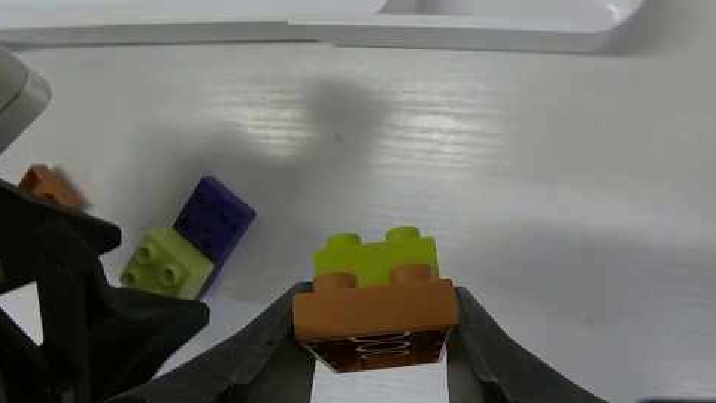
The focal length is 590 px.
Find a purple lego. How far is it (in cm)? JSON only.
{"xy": [217, 217], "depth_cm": 28.7}
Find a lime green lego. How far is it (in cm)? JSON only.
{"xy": [167, 266], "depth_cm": 27.5}
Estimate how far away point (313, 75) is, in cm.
27.7
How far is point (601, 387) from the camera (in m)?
0.257
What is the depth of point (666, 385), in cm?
24.9
